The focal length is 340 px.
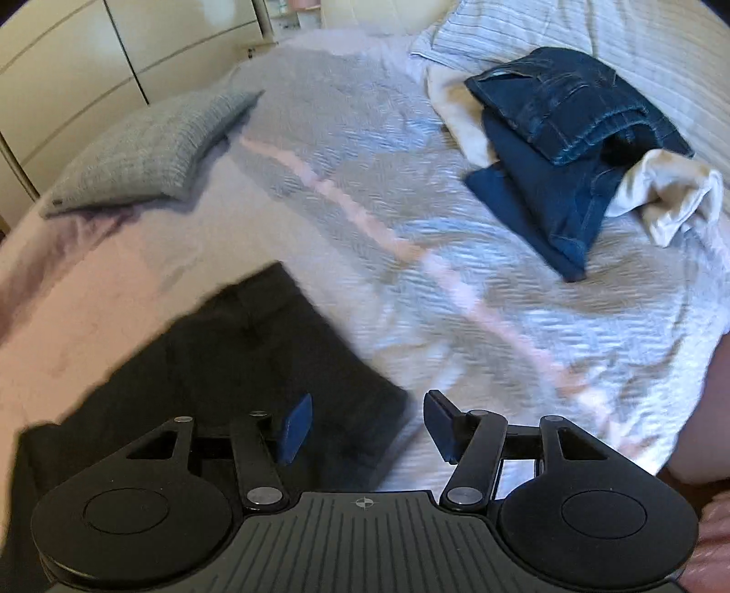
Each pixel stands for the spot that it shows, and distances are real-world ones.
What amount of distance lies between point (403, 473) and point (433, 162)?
0.363 m

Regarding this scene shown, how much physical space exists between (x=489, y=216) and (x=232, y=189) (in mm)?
359

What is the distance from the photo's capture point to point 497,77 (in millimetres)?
329

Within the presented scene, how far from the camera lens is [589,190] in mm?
282

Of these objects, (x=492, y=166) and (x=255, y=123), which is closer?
(x=492, y=166)

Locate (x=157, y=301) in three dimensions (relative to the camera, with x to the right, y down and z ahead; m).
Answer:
(-0.252, -0.017, 0.369)

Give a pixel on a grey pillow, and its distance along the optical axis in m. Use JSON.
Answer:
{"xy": [151, 146], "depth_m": 0.414}

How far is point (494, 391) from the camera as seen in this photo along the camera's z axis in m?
0.218

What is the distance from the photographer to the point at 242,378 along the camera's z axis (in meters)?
0.264

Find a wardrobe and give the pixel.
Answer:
[68,59]

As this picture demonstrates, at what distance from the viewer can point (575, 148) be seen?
284 millimetres

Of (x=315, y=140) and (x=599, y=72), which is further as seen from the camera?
(x=315, y=140)

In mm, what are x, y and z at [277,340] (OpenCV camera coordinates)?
(-69, 21, 278)

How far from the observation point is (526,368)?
22.1 centimetres

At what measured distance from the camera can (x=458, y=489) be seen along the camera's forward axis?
6.1cm

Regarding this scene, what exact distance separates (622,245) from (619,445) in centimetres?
20.6

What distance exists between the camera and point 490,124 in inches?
14.35

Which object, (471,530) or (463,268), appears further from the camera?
(463,268)
